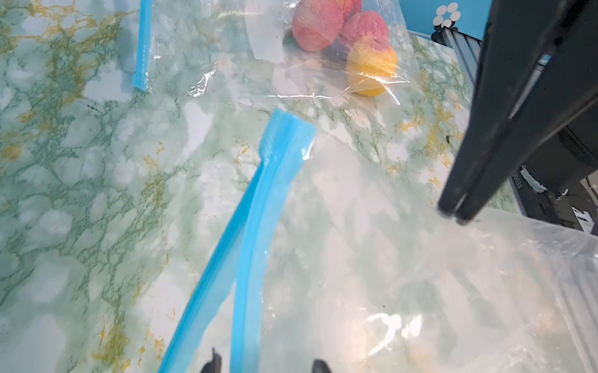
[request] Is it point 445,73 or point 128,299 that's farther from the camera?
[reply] point 445,73
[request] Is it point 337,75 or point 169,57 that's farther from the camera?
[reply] point 337,75
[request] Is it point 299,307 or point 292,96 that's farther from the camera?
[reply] point 292,96
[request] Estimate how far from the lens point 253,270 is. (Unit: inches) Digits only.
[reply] 3.9
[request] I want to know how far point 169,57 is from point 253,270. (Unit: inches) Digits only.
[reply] 13.6
